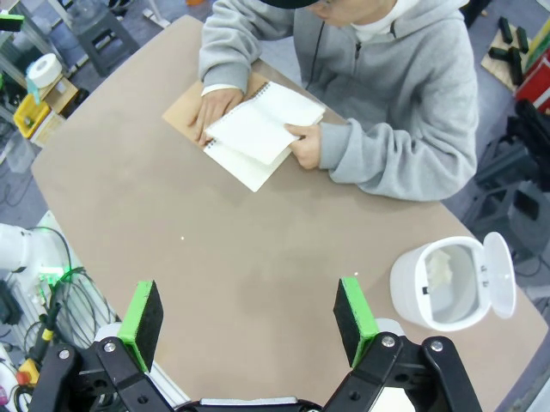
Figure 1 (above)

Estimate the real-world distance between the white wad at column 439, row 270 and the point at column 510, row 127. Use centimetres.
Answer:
112
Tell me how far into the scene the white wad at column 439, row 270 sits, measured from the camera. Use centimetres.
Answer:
48
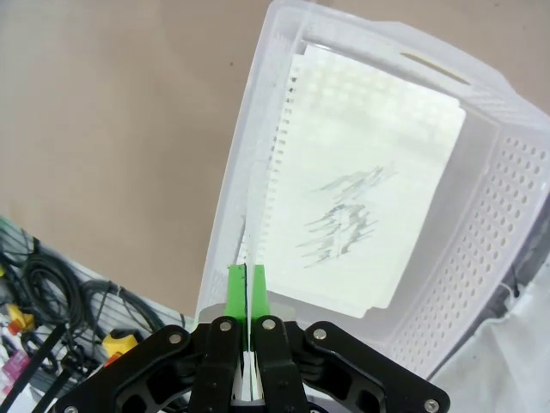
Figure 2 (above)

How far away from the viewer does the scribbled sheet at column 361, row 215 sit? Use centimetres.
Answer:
26
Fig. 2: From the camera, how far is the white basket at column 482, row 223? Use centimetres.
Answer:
22
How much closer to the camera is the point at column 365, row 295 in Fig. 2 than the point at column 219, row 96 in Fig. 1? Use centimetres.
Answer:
29
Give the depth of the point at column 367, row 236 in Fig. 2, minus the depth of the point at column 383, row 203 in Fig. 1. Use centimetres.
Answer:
-28
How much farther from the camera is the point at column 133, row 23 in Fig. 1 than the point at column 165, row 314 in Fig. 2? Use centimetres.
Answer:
127
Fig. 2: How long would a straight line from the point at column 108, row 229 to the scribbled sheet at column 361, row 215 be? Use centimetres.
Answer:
27
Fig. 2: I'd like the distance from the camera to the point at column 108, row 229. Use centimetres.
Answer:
32
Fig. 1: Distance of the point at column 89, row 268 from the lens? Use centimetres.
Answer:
57
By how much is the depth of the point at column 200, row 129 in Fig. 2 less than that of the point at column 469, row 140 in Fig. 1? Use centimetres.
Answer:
21
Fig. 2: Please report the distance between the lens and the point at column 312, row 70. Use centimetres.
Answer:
22
